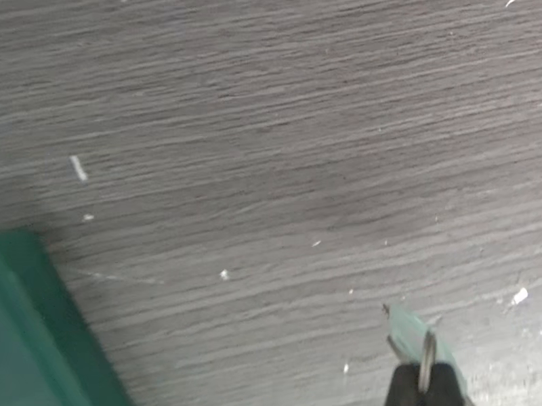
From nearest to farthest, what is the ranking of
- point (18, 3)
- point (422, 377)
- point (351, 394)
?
point (422, 377) → point (351, 394) → point (18, 3)

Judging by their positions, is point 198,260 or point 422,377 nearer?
point 422,377

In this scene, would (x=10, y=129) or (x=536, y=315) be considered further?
(x=10, y=129)

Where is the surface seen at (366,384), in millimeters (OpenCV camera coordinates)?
(39, 66, 185)

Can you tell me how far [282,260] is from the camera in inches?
7.45

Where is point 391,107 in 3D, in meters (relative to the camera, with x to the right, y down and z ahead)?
(0.047, -0.034, 0.171)

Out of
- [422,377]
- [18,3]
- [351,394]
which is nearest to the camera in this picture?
[422,377]

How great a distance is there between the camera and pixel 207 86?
0.19 m

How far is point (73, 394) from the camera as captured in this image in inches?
7.57

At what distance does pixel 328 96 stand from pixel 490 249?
0.09 m

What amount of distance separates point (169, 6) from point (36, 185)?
82 millimetres

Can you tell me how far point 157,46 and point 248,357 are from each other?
0.12 m

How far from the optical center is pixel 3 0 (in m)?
0.21

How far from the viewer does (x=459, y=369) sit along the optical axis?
0.571 feet

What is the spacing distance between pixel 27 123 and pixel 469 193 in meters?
0.17

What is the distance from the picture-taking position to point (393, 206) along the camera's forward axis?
0.17 meters

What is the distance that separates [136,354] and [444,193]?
13.2cm

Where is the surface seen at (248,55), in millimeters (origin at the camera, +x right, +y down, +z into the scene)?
(-8, -55, 184)

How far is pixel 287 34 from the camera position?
0.18m

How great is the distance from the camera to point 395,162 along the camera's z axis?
0.17 m

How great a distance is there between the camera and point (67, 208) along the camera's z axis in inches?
8.29

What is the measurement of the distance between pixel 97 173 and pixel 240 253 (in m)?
0.06
